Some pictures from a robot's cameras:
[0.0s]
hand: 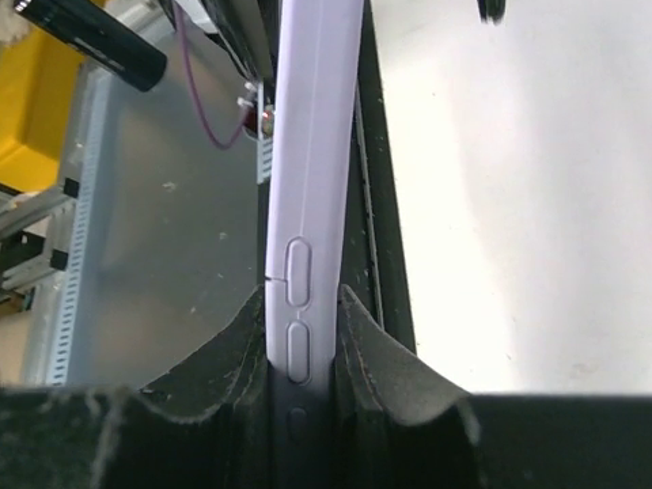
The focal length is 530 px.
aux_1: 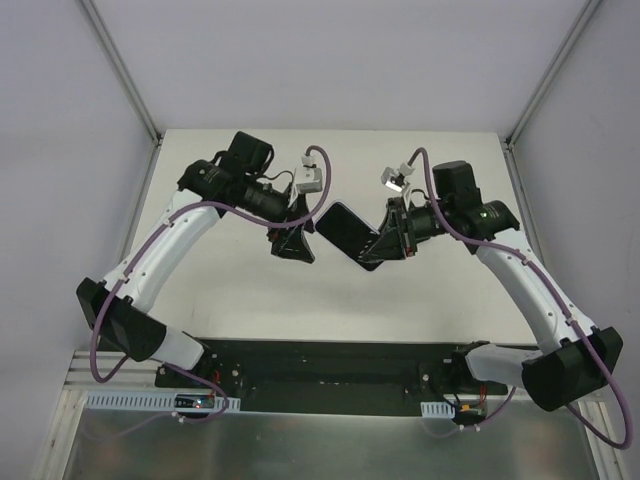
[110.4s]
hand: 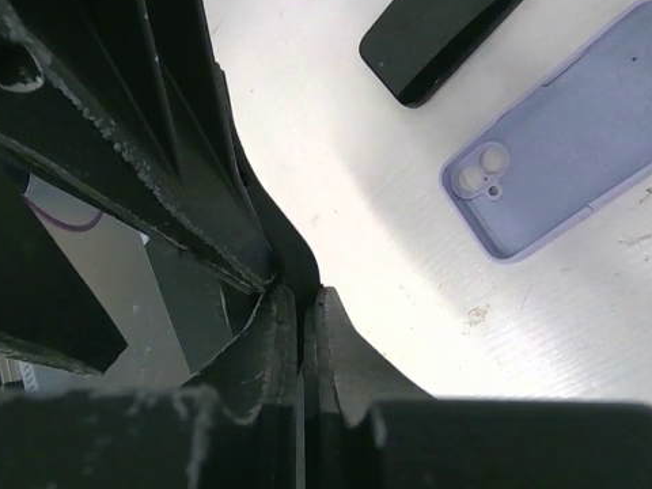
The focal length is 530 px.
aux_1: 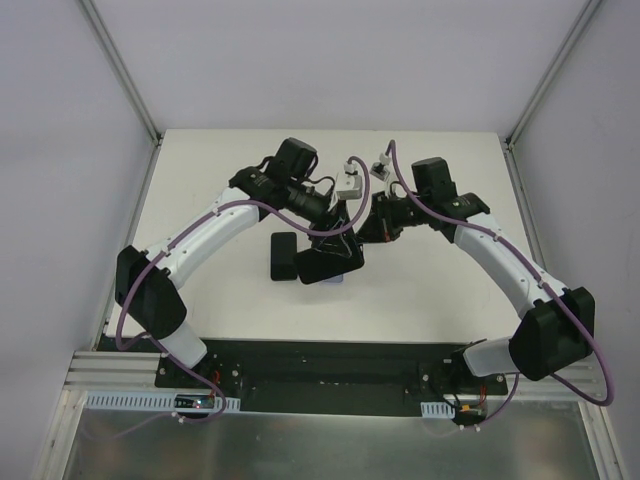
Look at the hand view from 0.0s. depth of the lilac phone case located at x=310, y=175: 0.09 m
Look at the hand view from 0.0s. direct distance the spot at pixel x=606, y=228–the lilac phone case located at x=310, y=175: 0.34 m
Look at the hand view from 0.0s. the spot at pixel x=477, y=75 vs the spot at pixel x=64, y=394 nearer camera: The spot at pixel x=64, y=394
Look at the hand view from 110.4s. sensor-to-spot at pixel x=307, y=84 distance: 0.42 m
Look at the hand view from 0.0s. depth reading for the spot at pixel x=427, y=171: 0.47 m
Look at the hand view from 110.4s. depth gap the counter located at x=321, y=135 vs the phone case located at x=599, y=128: 0.13 m
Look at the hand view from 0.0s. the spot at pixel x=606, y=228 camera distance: 0.37 m
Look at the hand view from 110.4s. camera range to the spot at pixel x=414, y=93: 0.35 m
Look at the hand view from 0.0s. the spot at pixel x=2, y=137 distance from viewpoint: 2.01 m
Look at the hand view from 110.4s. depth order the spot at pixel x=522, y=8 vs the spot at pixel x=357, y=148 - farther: The spot at pixel x=357, y=148
